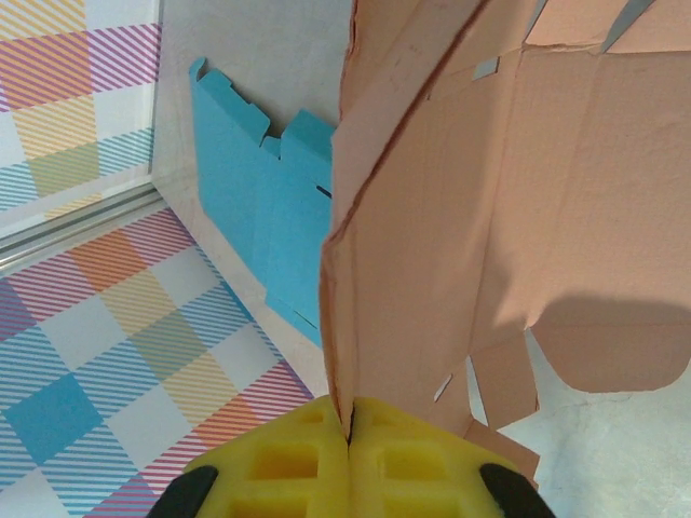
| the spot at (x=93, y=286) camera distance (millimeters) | 668 |
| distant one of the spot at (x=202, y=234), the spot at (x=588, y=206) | spot at (x=202, y=234) |
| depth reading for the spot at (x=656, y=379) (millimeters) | 236 |
